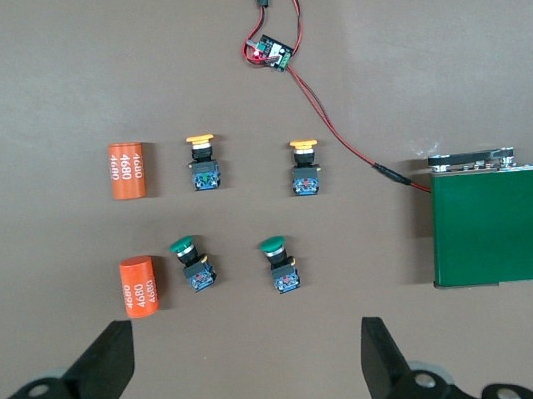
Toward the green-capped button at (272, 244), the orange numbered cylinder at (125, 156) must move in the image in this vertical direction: down.
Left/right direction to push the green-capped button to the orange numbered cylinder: left.
